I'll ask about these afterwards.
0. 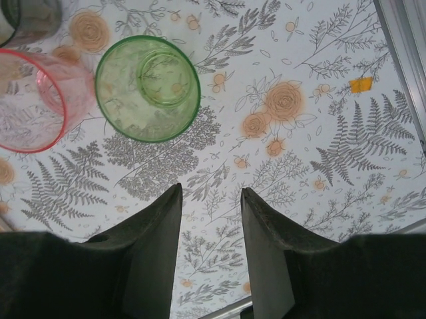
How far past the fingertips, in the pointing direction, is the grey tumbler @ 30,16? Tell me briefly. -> 13.5 centimeters in the pointing direction.
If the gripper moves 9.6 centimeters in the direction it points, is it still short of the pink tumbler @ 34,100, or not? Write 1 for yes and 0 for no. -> 1
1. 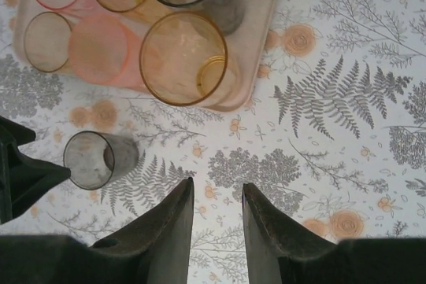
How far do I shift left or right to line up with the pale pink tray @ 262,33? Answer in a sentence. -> It comes to 5.2 centimeters to the right.
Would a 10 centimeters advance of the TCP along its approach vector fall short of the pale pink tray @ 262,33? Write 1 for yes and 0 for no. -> 1
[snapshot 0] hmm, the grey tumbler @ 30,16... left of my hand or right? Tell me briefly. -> Left, as far as I can tell.
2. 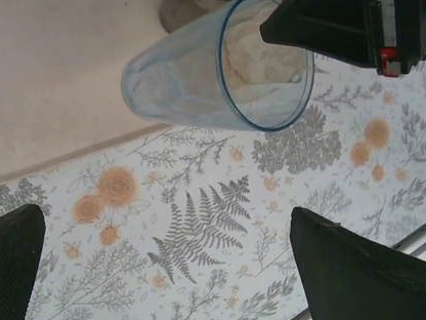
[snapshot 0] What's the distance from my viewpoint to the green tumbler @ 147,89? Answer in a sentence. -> The camera is 29.1 centimeters from the green tumbler @ 147,89.
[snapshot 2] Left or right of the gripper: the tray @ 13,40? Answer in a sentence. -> For the tray @ 13,40, it's left.
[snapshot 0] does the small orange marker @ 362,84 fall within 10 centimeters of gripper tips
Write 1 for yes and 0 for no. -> 0
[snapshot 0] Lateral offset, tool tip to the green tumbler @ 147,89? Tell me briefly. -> 7.3 centimeters to the left.
